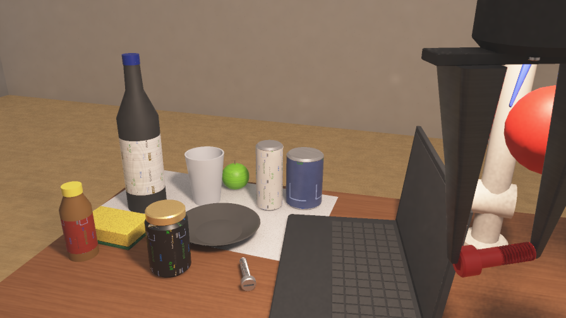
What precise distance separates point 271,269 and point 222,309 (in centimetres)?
11.6

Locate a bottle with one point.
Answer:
[78, 223]

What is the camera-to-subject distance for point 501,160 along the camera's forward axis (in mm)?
668

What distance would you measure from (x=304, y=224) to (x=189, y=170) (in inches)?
9.90

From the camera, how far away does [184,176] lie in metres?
1.033

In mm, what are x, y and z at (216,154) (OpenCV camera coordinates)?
(-136, -8, 917)

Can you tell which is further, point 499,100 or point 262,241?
point 262,241

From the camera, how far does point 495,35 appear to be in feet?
0.694

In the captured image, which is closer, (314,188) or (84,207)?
(84,207)

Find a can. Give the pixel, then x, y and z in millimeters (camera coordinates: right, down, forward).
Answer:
(304, 178), at (41, 37, 860)

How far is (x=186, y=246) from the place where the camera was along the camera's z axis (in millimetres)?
681

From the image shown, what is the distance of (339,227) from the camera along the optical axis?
80.5cm

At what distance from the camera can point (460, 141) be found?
0.756 ft

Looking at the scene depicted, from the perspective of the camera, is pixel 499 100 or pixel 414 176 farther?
pixel 414 176

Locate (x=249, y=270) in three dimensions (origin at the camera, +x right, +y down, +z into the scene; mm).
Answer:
(-52, 171, 681)

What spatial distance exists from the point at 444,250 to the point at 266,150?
0.396m

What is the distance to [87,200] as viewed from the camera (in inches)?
27.96

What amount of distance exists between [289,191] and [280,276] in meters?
0.244

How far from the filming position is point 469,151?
0.765 ft

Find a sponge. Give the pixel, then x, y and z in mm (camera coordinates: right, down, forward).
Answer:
[119, 227], at (-279, 117, 759)
